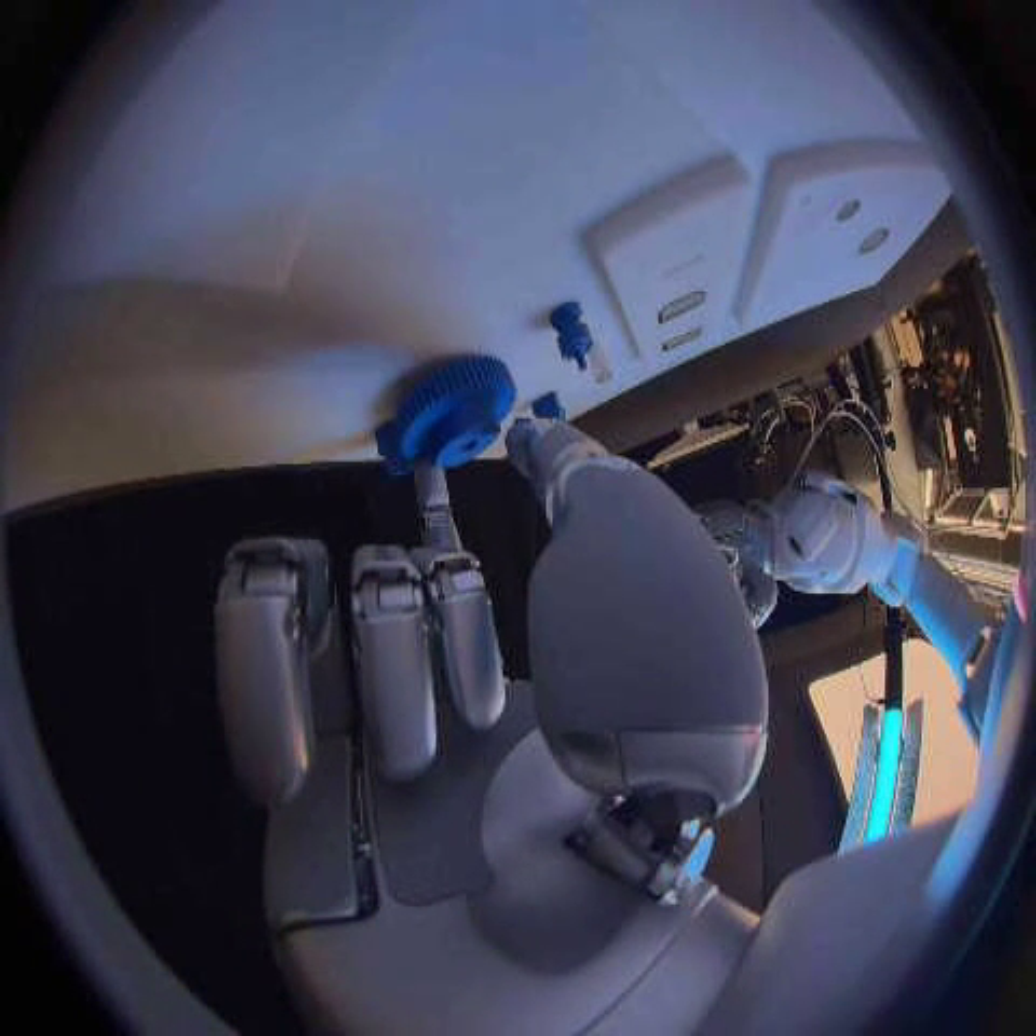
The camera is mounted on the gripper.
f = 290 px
Operator: What is the longest dimension of the blue gear at x=454, y=411?
1. 149 mm
2. 72 mm
Robot: 2
Operator: Please check if the blue gear at x=454, y=411's width goes beyond 80 mm.
1. No
2. Yes
Robot: 1
Operator: Looking at this photo, what's the depth of the blue gear at x=454, y=411?
1. 125 mm
2. 200 mm
Robot: 1
